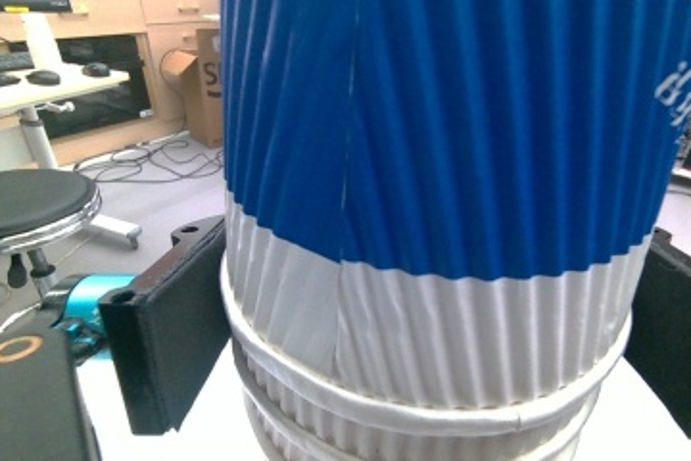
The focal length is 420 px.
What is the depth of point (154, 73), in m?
2.419
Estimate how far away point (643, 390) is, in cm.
39.8
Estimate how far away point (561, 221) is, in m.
0.044
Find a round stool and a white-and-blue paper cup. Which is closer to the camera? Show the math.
Round stool: at (31, 206), depth ≈ 85.5 cm
White-and-blue paper cup: at (452, 129), depth ≈ 4.0 cm
Comparison: 4.0 < 85.5
Closer to the camera: white-and-blue paper cup
